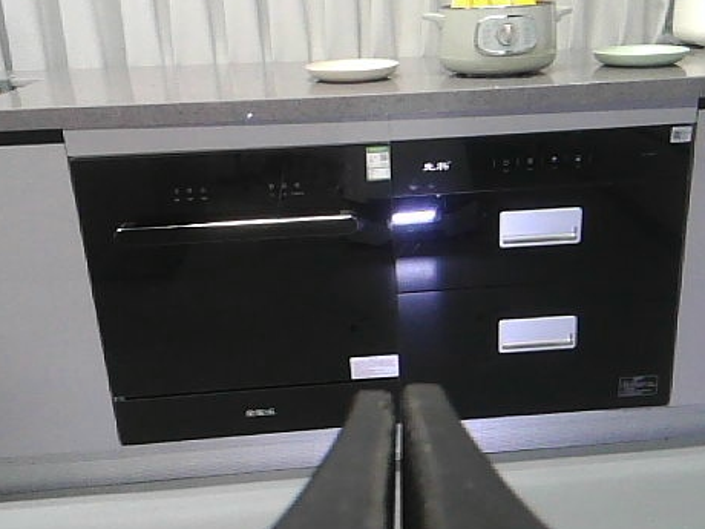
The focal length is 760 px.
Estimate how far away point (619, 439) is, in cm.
172.6
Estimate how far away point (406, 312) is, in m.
1.564
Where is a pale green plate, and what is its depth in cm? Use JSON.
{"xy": [641, 54], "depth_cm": 157.5}
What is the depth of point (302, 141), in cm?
142.0
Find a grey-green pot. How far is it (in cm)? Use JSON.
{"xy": [497, 42], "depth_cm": 147.4}
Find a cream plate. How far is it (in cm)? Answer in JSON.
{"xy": [353, 66], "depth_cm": 166.5}
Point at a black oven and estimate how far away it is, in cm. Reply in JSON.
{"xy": [230, 282], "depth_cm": 149.8}
